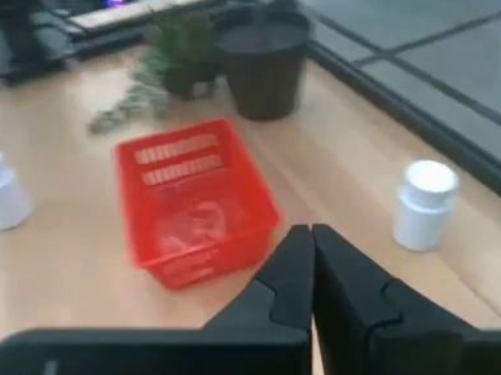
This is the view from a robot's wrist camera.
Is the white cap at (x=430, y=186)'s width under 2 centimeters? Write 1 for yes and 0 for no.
0
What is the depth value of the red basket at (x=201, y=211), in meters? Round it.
About 0.40 meters
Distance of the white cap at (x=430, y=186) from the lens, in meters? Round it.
About 0.32 meters
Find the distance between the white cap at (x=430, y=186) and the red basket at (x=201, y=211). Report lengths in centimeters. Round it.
About 21 centimeters
